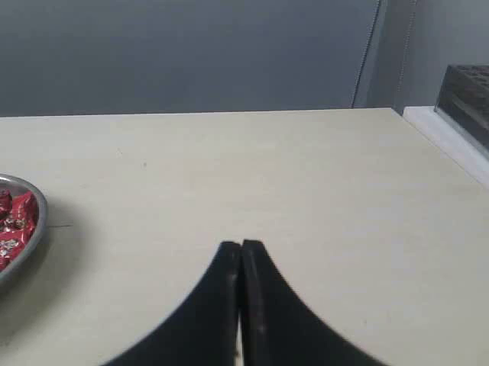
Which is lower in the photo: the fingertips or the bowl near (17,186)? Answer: the fingertips
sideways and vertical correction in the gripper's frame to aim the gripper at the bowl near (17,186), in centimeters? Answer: left by 24.1 and down by 9.2
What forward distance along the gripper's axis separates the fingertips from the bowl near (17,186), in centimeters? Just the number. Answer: 28.1
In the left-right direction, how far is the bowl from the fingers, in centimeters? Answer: left by 24.1
